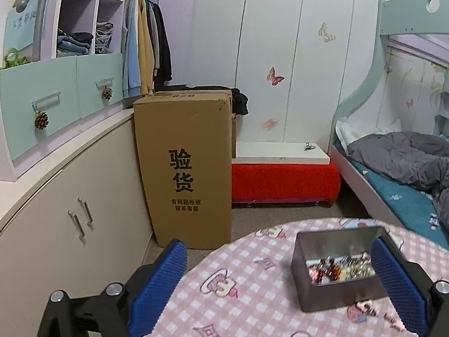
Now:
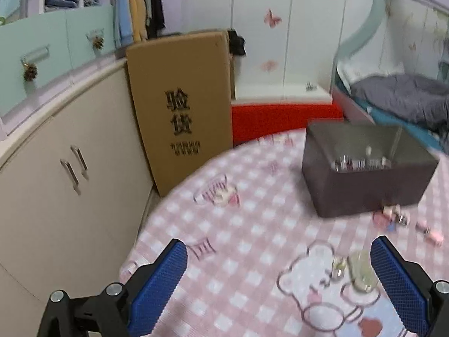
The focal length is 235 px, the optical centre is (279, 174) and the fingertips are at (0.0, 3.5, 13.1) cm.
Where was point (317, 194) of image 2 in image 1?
[302, 292]
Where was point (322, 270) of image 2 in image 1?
out of view
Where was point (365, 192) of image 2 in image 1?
[343, 289]
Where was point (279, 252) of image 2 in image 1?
out of view
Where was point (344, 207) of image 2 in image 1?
[324, 303]
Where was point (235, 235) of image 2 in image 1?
[234, 324]
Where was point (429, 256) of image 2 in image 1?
out of view
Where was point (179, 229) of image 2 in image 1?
[189, 315]
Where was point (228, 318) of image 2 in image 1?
out of view
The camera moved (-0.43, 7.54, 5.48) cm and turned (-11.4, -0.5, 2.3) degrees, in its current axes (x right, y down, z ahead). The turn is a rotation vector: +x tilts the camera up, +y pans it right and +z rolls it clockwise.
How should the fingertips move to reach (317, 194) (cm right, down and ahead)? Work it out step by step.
Match in image 1: (302, 292)
Lens distortion: too large to triangulate
Depth by eye ≈ 24.6 cm
Right of the camera = (x - centre x) * depth / focal length = (317 - 279) * 24.6 / 235 = 4.0 cm
Down from the camera = (y - centre y) * depth / focal length = (194 - 174) * 24.6 / 235 = 2.1 cm
From the fingertips = (right, down, depth) - fingertips = (4.0, 2.1, 24.6) - (0.0, 3.5, 13.1) = (4.0, -1.4, 11.5) cm
Between the fingers? no
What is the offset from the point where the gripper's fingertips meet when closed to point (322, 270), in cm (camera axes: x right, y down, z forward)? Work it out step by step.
Match in image 1: out of view, so can't triangulate
Depth by eye ≈ 19.5 cm
Right of the camera ≈ 3.9 cm
Down from the camera ≈ 8.6 cm
From the fingertips = (right, down, depth) - fingertips = (3.9, 8.6, 19.5) - (0.0, 3.5, 13.1) = (3.9, 5.1, 6.4) cm
Between the fingers? no
